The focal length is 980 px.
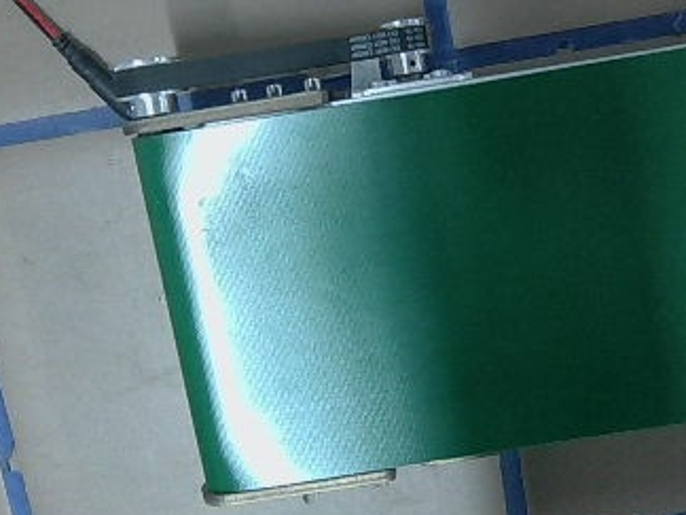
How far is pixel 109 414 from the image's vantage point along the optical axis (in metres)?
0.48

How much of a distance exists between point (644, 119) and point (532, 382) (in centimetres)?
11.2

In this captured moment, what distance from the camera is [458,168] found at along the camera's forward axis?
376mm

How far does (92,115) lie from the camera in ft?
1.49

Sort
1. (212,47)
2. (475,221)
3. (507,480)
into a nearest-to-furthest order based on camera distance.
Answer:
(475,221)
(212,47)
(507,480)

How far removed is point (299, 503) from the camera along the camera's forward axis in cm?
48.6

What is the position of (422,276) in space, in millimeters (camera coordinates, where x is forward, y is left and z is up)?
(386, -31, -8)

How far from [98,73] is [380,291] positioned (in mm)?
166

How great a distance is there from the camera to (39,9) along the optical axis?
1.467 ft

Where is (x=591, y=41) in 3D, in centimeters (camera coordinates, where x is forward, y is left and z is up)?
(43.2, -11.1, 9.7)

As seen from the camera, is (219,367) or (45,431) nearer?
(219,367)

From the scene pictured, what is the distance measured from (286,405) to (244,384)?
0.02 meters

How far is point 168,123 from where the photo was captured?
38.2cm

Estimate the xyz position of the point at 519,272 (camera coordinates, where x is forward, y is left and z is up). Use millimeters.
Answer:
(382, -70, -6)

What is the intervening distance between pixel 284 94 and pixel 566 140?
0.362 feet

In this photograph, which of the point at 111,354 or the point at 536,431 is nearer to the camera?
the point at 536,431

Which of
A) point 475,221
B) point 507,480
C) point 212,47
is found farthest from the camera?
point 507,480

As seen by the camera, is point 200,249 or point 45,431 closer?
point 200,249

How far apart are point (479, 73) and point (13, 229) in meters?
0.23

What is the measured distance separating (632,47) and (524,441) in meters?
0.18

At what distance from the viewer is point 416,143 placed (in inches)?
14.79

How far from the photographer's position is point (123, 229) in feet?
1.52

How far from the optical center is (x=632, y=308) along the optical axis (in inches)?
15.03
